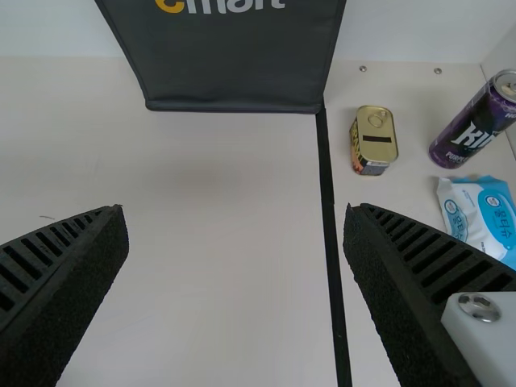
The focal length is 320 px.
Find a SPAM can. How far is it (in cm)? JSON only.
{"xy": [372, 132], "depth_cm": 47.1}
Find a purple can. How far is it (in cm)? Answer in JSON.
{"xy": [489, 113], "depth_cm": 38.8}
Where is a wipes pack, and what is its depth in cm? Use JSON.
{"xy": [477, 207], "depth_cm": 41.6}
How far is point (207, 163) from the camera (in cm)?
49.5
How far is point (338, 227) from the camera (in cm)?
45.6
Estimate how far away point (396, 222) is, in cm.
9.7
